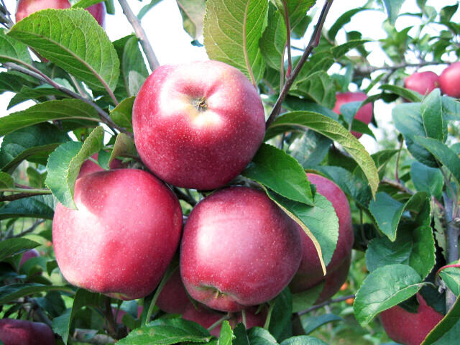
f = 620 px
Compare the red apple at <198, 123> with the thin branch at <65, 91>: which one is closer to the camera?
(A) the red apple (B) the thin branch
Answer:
A
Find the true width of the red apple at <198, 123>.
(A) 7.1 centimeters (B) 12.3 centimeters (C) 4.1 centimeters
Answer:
A
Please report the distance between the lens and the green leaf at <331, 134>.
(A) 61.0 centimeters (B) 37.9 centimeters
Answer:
B
